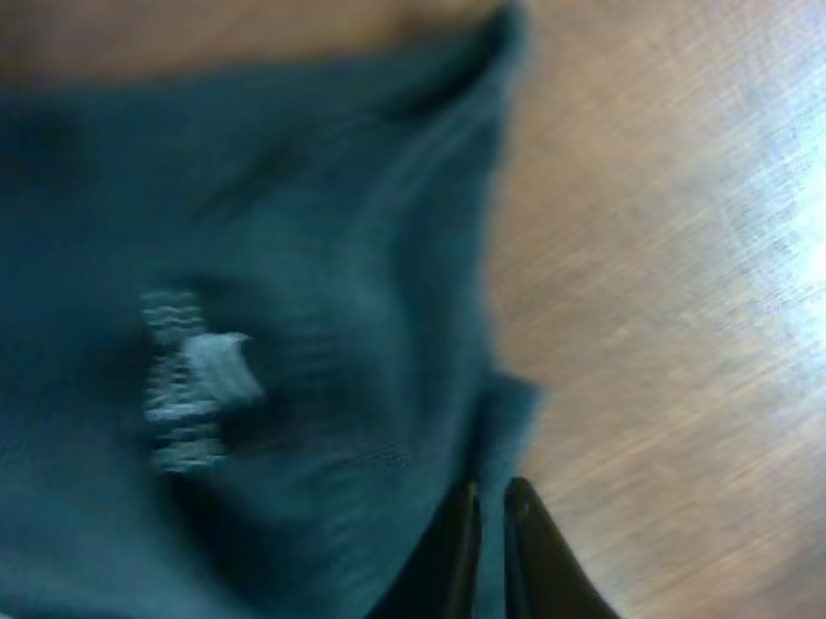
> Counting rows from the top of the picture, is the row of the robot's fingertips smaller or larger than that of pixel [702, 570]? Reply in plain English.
The row number is smaller for the robot's fingertips.
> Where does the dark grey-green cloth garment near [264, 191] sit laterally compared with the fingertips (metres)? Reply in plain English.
My estimate is 0.067 meters left.
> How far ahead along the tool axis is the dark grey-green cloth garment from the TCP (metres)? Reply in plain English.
Close to 0.090 meters.
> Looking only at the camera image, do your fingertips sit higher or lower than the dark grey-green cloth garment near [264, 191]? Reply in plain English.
In the camera image, the fingertips appear lower than the dark grey-green cloth garment near [264, 191].
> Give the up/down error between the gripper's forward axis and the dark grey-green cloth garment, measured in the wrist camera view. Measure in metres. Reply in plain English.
Jog 0.032 meters up.
